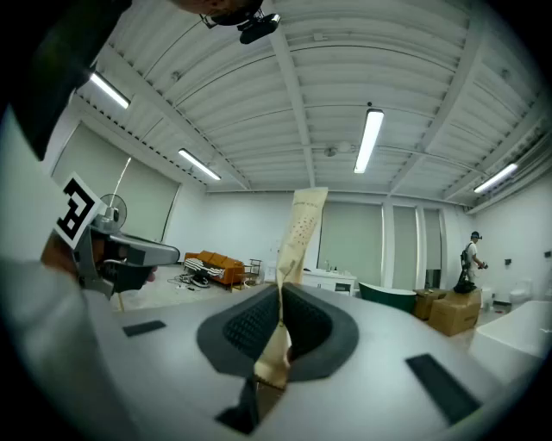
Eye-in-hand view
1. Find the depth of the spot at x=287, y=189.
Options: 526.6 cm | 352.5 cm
352.5 cm
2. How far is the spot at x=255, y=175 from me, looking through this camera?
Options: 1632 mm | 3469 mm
3469 mm
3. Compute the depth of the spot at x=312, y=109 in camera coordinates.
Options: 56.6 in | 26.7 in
56.6 in
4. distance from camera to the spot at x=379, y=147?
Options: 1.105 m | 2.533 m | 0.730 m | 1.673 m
1.673 m
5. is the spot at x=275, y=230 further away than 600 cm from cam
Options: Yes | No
No
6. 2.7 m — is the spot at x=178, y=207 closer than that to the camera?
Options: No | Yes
No
